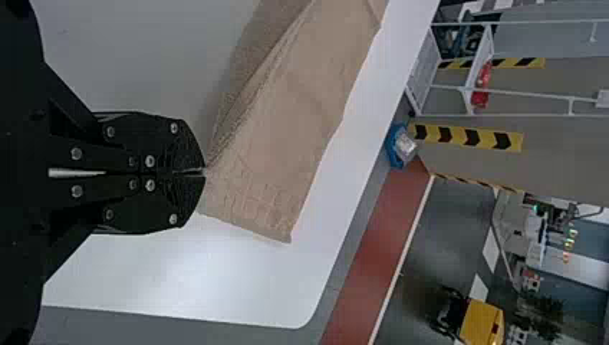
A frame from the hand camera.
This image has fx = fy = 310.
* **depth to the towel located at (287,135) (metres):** 0.43
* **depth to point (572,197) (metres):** 2.26
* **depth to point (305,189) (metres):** 0.47
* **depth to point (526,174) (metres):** 2.25
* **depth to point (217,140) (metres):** 0.36
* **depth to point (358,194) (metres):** 0.61
